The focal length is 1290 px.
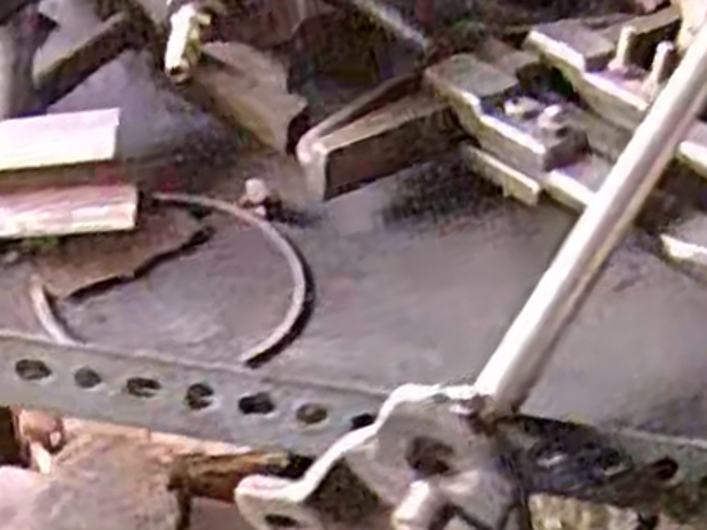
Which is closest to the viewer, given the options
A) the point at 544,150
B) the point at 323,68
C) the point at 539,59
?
the point at 544,150

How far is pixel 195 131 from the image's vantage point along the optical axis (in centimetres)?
54.4

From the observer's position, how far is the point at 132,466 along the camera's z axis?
743 mm

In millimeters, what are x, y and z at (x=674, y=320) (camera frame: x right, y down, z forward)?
(117, 20, 485)

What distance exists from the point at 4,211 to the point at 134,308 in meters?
0.06

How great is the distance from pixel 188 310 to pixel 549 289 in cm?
12.7

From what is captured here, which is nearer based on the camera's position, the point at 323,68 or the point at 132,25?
the point at 132,25

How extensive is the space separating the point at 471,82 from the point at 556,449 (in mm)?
160

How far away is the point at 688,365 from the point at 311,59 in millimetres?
262

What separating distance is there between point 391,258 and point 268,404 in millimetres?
90

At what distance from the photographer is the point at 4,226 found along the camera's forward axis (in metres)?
0.45

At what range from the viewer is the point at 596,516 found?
802 mm

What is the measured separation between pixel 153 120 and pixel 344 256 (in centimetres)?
11.3

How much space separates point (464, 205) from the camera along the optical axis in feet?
1.71

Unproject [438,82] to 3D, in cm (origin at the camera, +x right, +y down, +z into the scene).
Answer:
(3.5, -7.5, 52.7)

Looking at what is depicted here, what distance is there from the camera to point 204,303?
1.524 feet

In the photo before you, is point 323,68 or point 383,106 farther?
point 323,68

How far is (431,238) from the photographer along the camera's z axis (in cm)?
50.4

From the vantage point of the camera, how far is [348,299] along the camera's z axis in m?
0.48

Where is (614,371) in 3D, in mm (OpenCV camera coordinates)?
(92, 37, 469)

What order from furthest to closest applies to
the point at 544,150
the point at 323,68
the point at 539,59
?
the point at 323,68, the point at 539,59, the point at 544,150

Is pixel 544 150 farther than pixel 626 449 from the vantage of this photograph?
Yes

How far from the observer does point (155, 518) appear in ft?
2.41
